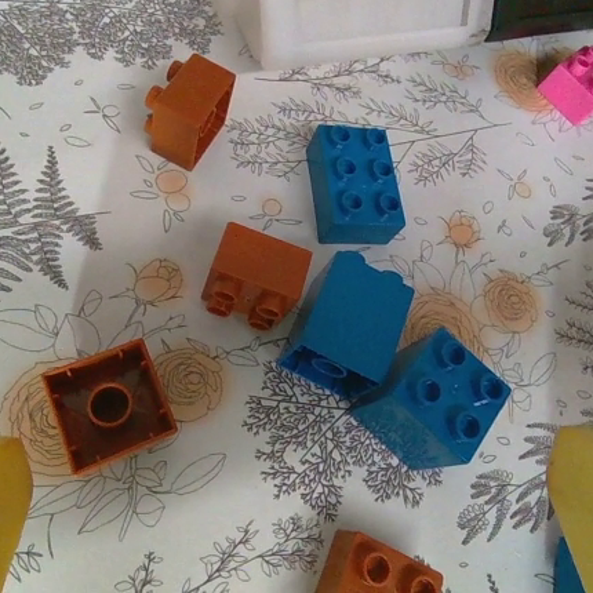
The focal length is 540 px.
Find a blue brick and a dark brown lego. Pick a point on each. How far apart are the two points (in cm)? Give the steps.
Blue brick: at (357, 200), depth: about 21.5 cm
Dark brown lego: at (188, 109), depth: about 20.0 cm
Gap across the image: about 7.3 cm
Depth gap = 21.5 - 20.0 = 1.5 cm
Straight-line distance = sqrt(gap across the image^2 + depth gap^2) = sqrt(7.3^2 + 1.5^2) = 7.5 cm
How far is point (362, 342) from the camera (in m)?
0.179
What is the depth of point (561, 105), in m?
0.298
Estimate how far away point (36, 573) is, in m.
0.158
